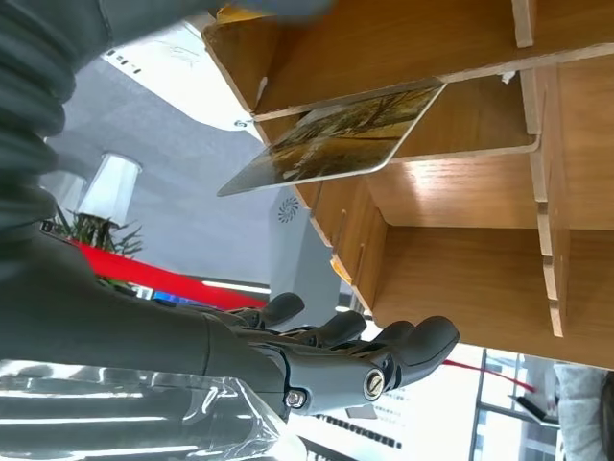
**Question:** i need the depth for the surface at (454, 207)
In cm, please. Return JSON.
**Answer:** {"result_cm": 20.1}

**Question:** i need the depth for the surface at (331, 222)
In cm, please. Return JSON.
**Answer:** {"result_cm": 19.5}

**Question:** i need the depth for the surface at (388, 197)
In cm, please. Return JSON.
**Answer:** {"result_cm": 21.7}

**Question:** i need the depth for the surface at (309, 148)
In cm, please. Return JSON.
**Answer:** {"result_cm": 10.8}

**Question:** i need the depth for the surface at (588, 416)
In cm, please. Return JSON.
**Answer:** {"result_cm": 57.6}

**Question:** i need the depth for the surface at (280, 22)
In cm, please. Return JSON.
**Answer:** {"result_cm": 16.0}

